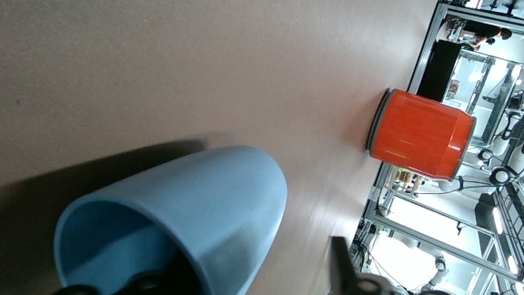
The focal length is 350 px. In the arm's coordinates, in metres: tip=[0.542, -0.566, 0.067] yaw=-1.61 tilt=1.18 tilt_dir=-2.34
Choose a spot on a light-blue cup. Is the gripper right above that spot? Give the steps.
Light-blue cup: at (210, 205)
Where the gripper would land: (260, 262)
Error right in the picture: about -0.006 m
Error up in the picture: about 0.043 m
Picture right, in the arm's axes = (cos(yaw), sin(yaw)) = (cos(-1.61), sin(-1.61)) = (-0.039, -0.999)
Picture up, in the arm's axes = (-sin(yaw), cos(yaw)) = (0.999, -0.039)
Move = error right * picture right + error up * picture up = -0.006 * (-0.039, -0.999) + 0.043 * (0.999, -0.039) = (0.043, 0.004) m
New position = tip + move = (0.542, -0.566) + (0.043, 0.004) = (0.585, -0.562) m
Distance to move = sqrt(0.043^2 + 0.004^2) = 0.043 m
Lined up (within 0.02 m)? 0.043 >= 0.02, so no
